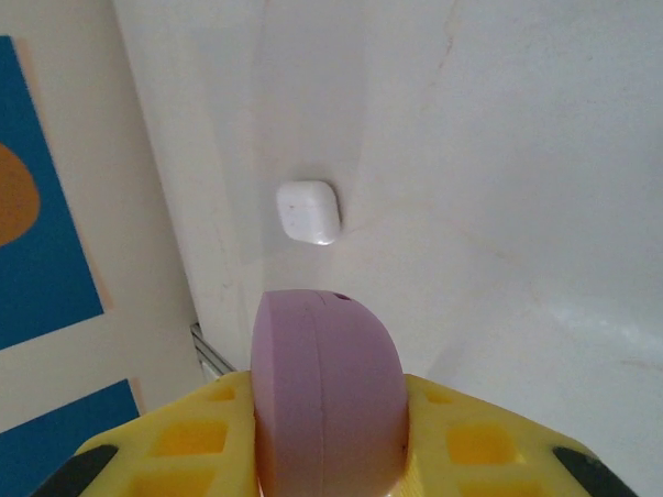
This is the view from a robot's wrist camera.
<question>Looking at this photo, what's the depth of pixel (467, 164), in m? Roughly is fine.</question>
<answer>0.20</answer>
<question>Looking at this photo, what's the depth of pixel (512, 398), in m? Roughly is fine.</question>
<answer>0.22</answer>
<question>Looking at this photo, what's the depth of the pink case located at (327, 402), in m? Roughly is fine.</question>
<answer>0.07</answer>
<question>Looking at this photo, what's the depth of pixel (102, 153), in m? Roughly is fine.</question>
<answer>0.65</answer>
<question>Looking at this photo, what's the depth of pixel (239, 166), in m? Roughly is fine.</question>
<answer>0.41</answer>
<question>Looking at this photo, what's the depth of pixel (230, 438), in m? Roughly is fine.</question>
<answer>0.07</answer>
